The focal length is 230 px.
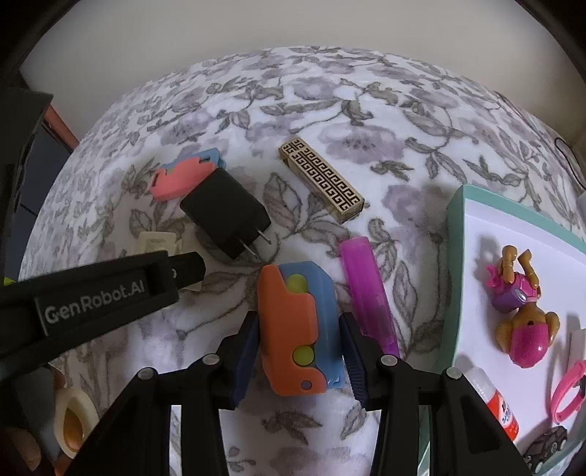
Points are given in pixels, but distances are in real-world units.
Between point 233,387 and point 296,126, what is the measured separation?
21.5 cm

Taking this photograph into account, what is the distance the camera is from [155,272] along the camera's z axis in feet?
0.21

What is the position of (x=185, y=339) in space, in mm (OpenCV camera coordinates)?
(-79, 58, 138)

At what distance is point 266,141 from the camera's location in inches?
7.48

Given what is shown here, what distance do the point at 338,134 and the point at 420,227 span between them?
111 millimetres

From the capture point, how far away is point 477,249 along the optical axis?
0.13 metres

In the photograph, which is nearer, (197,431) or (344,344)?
(197,431)

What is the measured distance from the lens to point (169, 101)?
27.9 centimetres

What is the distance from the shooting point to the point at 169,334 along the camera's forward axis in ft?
0.46

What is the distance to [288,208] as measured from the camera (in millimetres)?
161

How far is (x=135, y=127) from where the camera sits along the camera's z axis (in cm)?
27.3

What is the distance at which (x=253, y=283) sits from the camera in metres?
0.15

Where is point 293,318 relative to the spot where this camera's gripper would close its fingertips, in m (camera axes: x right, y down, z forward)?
(-0.003, -0.007, -0.021)

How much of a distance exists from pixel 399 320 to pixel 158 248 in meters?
0.17

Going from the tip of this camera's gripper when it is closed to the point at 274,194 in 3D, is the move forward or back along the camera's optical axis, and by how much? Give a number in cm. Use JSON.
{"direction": "forward", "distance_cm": 3.8}

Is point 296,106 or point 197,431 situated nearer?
point 197,431

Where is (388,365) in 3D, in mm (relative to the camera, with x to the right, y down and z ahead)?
(33, 39, 71)

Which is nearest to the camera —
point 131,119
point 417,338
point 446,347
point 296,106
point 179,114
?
point 446,347

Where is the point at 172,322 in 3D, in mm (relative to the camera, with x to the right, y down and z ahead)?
(-92, 47, 144)

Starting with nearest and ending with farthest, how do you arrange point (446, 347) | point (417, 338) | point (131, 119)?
point (446, 347) → point (417, 338) → point (131, 119)

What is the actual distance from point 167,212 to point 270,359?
6.27 inches

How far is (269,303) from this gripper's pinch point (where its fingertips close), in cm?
2.6

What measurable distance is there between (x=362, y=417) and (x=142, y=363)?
0.543 feet

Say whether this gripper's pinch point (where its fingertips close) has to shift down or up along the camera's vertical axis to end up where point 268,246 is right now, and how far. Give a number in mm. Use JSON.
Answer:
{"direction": "up", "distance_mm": 45}

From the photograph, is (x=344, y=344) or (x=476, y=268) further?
(x=476, y=268)

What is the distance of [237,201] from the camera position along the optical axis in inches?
5.40

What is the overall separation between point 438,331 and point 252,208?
0.14 meters
